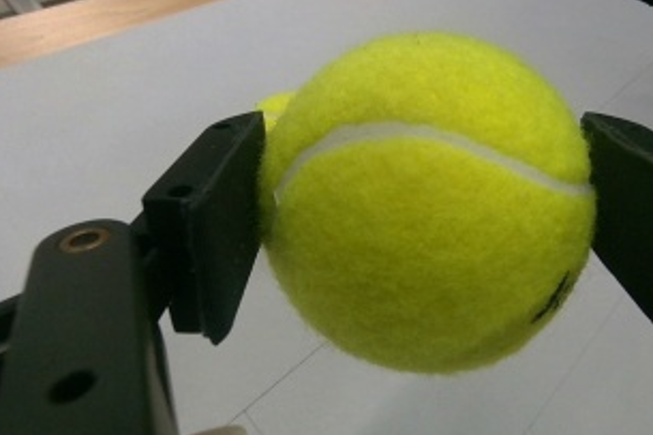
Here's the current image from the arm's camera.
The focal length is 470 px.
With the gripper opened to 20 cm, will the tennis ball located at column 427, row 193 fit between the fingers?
Yes
